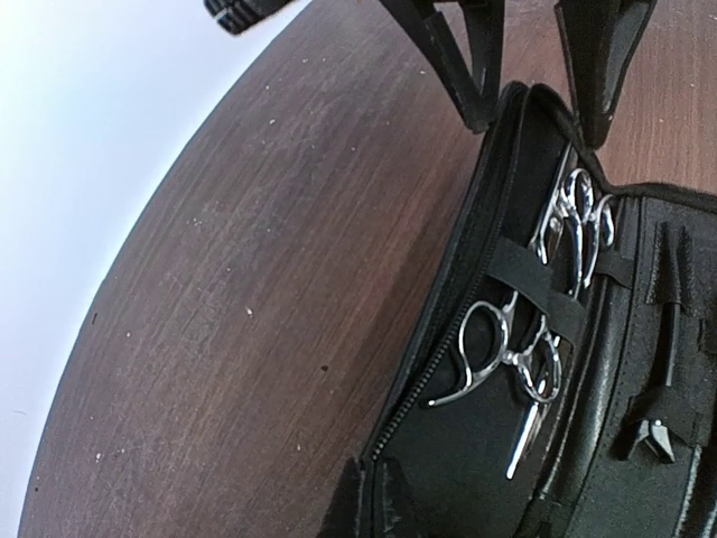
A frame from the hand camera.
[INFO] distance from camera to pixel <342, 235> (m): 0.27
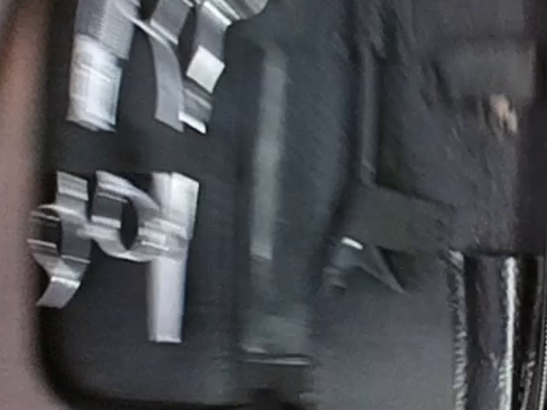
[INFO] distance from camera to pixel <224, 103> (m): 0.20
